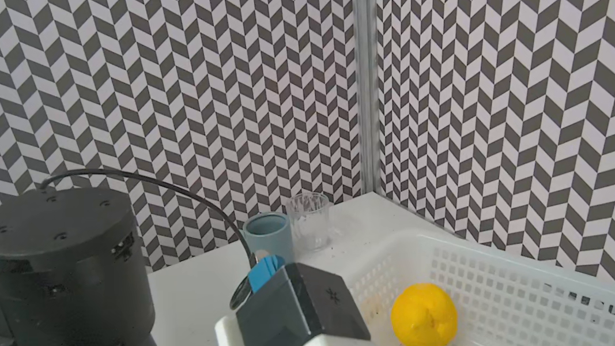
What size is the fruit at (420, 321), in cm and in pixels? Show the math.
Physical size ≈ 7.2 cm
Edge pixels: (400, 342), (448, 294)
Apparent size = √((448 − 400)² + (342 − 294)²) = 68 px
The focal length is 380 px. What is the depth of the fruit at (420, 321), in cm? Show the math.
Distance from the camera = focal length × physical size / apparent size = 380 × 7.2 / 68 = 40.2 cm
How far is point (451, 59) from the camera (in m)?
0.571
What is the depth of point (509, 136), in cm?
51.8
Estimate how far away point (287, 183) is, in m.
0.774
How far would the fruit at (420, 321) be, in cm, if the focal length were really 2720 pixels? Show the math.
Distance from the camera = focal length × physical size / apparent size = 2720 × 7.2 / 68 = 288.0 cm
